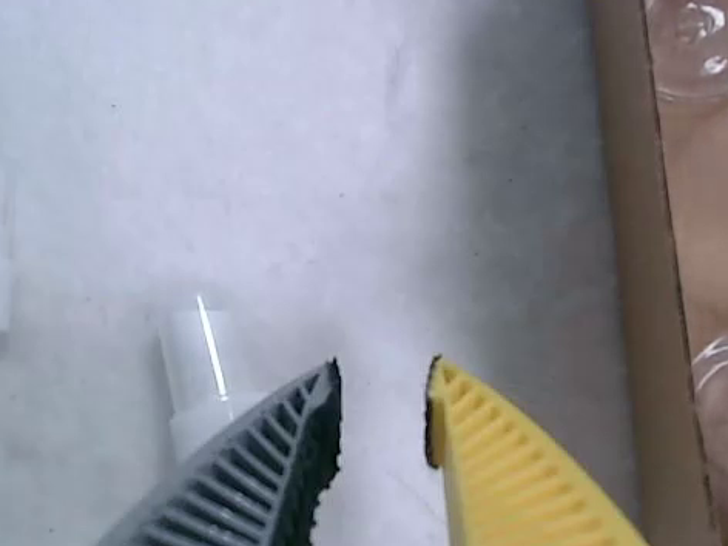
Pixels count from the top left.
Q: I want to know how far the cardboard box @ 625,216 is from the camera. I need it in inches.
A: Estimated at 5.6 in.
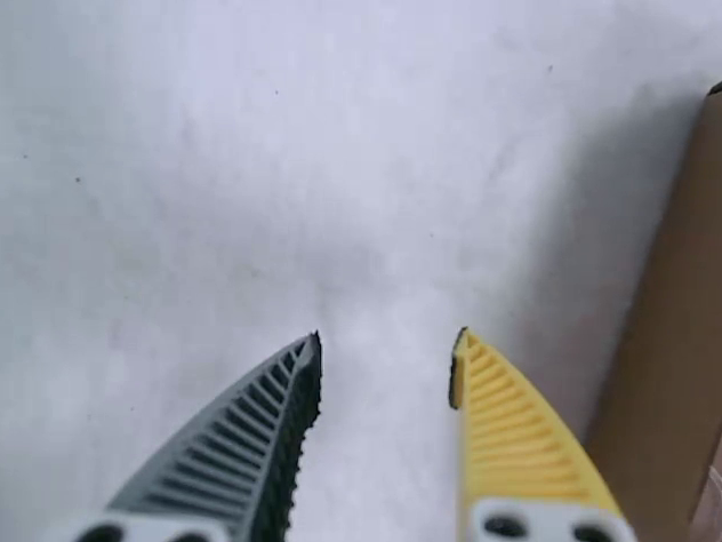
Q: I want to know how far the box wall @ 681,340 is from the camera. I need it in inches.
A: Estimated at 4.9 in.
